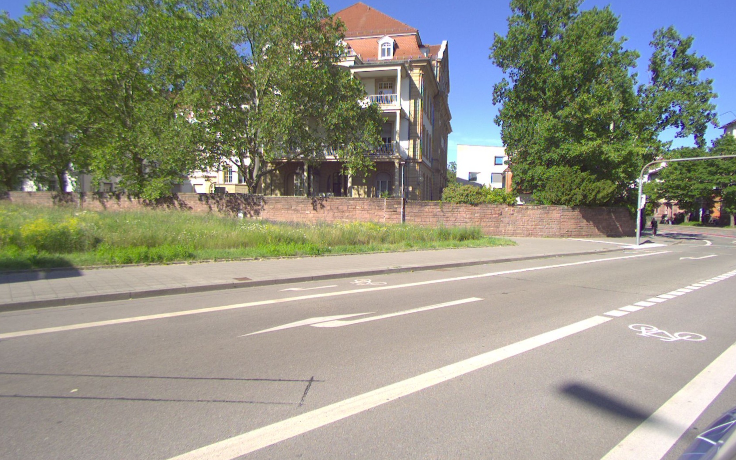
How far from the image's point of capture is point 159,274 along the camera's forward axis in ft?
31.3

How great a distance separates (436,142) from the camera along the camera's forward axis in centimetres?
5289

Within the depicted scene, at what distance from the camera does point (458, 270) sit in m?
12.9

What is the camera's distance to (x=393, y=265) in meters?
12.8

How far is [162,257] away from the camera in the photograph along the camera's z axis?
36.7 ft

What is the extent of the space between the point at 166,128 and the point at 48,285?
25.5 m

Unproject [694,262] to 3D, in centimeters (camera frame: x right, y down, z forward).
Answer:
(1176, 114, 1612)

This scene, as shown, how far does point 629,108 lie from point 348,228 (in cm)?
2813

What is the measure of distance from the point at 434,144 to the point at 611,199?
71.2 ft

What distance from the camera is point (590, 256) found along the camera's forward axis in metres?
18.5

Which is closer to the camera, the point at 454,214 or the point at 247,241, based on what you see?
the point at 247,241

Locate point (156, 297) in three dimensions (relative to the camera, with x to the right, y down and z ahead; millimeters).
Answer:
(-3902, 1191, 8058)

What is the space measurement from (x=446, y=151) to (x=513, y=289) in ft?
191

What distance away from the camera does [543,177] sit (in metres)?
33.8

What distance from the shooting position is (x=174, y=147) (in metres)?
28.7

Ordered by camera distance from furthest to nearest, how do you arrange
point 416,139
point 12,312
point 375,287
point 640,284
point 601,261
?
point 416,139 > point 601,261 > point 640,284 > point 375,287 > point 12,312

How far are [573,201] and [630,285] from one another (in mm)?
23799

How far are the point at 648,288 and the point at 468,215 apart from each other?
20.4 m

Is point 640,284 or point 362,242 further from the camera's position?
point 362,242

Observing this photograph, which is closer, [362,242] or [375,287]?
[375,287]

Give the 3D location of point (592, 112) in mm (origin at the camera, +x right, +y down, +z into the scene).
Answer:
(16124, -8172, 31732)

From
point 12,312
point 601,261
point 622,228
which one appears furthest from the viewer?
point 622,228

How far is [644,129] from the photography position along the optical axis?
113ft
